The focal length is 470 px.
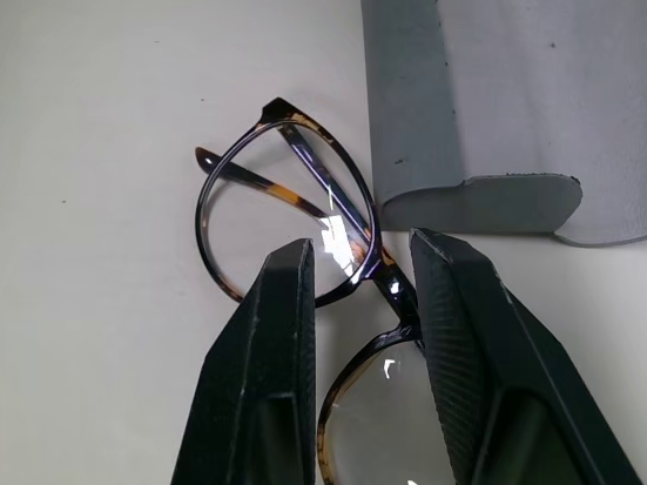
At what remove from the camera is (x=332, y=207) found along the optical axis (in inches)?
5.53

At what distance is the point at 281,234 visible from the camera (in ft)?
0.443

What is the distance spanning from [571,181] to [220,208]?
0.320ft

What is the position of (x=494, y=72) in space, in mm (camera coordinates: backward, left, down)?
(-155, -58, -57)

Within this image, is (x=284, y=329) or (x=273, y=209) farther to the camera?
(x=273, y=209)

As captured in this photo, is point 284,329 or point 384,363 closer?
point 284,329

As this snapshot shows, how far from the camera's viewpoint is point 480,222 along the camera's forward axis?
0.460ft

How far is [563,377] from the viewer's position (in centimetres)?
6.3

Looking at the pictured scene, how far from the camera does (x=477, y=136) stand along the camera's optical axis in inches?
5.50

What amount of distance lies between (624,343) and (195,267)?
127mm

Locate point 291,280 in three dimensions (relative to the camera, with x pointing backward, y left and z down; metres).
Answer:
(-0.078, 0.005, 0.006)

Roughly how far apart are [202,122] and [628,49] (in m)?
0.165

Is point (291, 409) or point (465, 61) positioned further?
point (465, 61)

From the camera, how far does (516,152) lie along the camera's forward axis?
0.145 meters

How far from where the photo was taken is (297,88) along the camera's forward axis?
0.518 ft

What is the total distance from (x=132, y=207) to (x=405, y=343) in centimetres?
8.5

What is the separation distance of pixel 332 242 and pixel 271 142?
0.039m

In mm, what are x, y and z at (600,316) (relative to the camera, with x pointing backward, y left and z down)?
(-141, -84, 22)

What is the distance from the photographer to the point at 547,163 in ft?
0.512

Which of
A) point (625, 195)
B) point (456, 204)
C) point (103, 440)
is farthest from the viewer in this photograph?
point (625, 195)

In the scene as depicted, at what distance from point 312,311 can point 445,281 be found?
24mm

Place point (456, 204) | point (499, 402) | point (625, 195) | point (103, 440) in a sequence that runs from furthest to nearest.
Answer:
1. point (625, 195)
2. point (456, 204)
3. point (103, 440)
4. point (499, 402)

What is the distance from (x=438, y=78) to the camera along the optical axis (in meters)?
0.141
